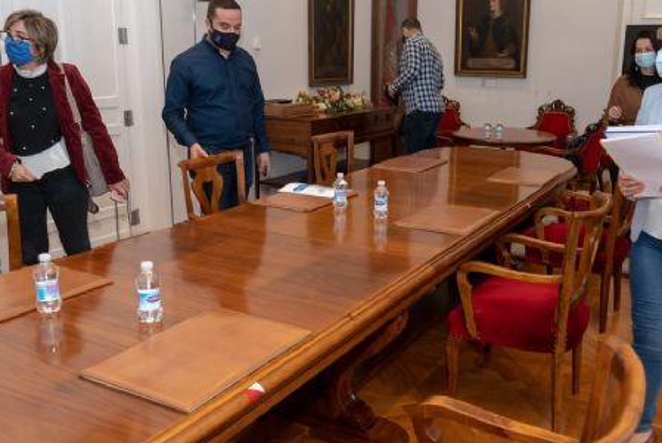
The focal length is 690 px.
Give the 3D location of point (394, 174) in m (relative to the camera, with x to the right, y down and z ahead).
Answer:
(0.33, -0.24, 3.57)

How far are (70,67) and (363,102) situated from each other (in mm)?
3792

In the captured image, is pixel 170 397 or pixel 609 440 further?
pixel 170 397

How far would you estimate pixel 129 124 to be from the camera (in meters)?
5.04

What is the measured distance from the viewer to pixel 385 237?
7.90ft

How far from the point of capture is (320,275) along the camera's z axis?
2.01m

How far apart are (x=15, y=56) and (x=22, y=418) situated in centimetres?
213

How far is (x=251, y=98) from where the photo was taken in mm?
4128

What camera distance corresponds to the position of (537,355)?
324 centimetres

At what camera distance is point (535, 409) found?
2768 mm

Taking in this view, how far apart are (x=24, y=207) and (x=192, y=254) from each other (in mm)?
1320

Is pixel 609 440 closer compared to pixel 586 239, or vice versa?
pixel 609 440

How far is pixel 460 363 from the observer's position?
3.18 meters

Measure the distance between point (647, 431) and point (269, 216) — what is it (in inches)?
61.9

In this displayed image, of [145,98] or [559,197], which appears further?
[145,98]

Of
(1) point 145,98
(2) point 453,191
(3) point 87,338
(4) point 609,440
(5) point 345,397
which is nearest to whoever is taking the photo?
(4) point 609,440

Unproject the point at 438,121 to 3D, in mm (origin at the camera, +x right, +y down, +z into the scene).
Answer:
(963, -889, 6156)

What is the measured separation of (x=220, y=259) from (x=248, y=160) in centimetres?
212

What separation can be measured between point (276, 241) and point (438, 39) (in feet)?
19.6

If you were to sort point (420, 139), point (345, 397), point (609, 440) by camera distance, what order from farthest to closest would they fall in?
point (420, 139) > point (345, 397) > point (609, 440)

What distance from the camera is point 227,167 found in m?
3.93

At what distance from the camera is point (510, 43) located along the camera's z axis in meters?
7.37

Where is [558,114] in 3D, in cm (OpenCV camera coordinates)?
(231, -109, 698)
